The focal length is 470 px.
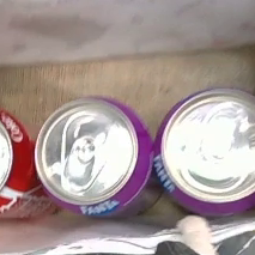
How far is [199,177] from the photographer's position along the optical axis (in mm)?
230

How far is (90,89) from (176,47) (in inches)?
2.78

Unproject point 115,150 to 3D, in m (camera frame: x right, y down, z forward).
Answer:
(-0.006, 0.012, 0.240)

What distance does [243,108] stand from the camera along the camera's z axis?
0.762 ft

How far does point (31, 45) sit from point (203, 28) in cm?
11.4

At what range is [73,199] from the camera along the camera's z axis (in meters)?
0.239

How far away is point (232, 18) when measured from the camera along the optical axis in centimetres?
30.1

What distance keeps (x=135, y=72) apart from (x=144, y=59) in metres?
0.011

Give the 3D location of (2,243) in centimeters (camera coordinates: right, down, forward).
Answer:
(-6.2, 5.7, 22.4)

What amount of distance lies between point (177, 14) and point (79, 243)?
0.156 m

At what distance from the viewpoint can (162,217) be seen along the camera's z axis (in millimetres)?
320

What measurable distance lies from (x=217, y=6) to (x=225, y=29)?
3.6 cm

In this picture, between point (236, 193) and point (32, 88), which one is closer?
point (236, 193)

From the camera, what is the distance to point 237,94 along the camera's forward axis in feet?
0.769

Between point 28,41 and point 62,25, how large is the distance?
31mm

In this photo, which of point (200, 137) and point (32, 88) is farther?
point (32, 88)

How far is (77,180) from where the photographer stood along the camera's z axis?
0.786 feet

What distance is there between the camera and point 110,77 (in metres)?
0.367

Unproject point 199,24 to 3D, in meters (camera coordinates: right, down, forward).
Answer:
(0.044, -0.063, 0.311)

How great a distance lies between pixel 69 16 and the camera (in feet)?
0.958
